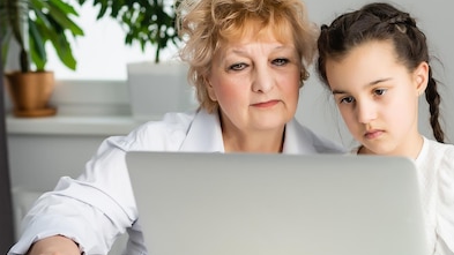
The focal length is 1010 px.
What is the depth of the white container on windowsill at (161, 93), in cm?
310.4
